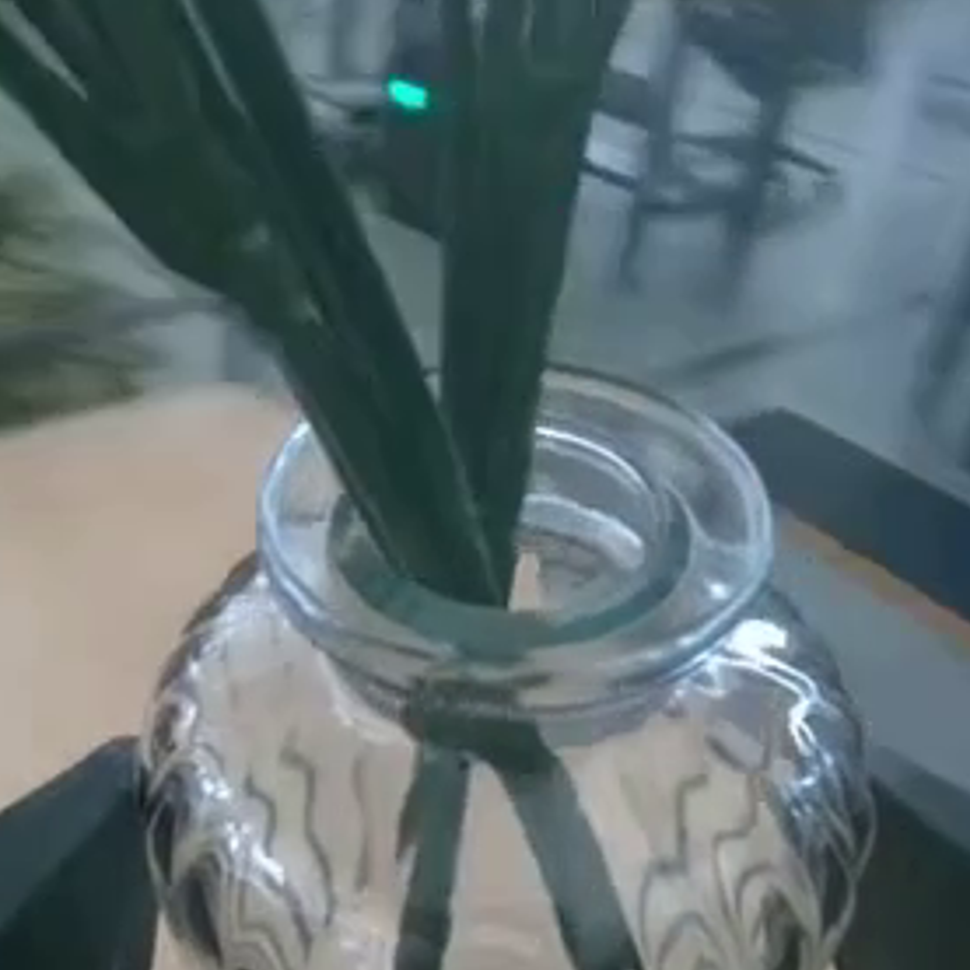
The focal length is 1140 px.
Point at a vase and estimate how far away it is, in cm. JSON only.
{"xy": [513, 817], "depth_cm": 8.3}
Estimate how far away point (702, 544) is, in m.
0.09
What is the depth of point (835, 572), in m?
2.23
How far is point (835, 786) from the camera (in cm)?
9.1
